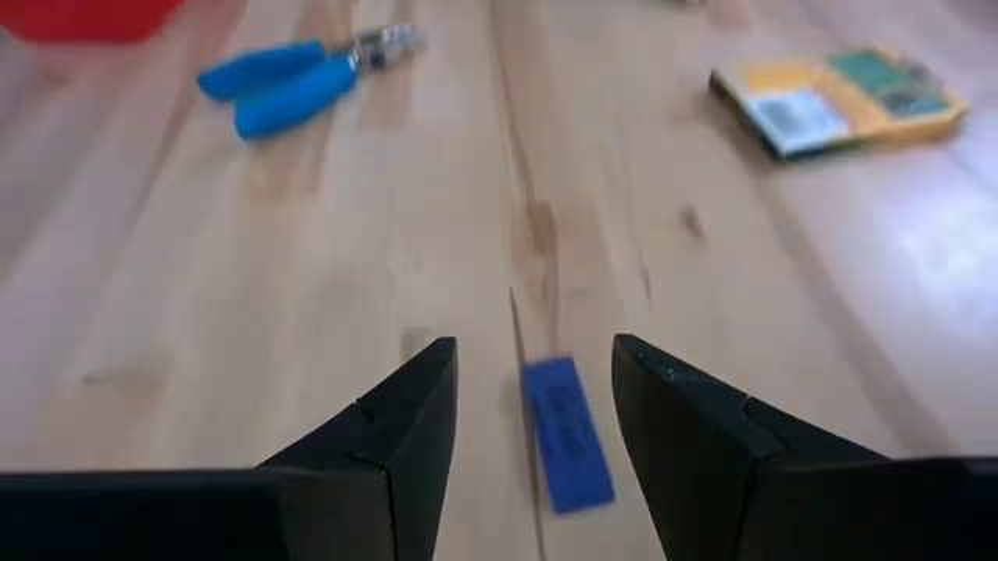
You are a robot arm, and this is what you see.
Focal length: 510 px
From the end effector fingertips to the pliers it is 278 millimeters.
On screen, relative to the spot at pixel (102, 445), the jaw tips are higher.
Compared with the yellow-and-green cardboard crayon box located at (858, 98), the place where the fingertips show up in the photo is lower.
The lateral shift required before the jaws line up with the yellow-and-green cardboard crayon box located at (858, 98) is 180 millimeters right.
